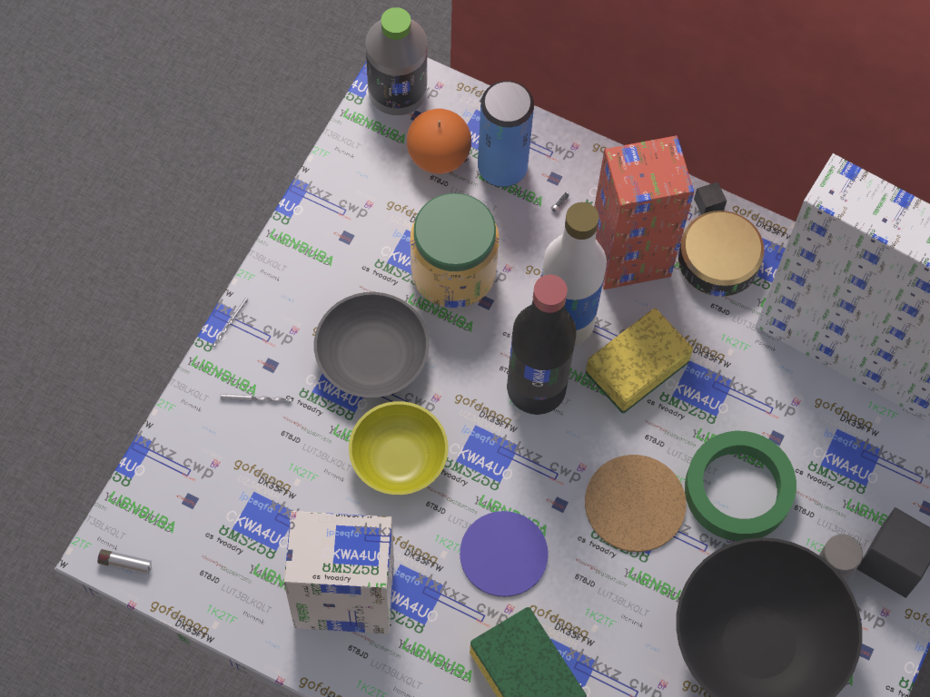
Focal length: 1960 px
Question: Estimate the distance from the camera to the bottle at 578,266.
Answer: 1.83 metres

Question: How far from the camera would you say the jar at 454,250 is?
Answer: 1.91 metres

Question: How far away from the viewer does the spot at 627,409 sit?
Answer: 1.95 metres

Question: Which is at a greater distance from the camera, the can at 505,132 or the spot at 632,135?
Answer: The spot at 632,135

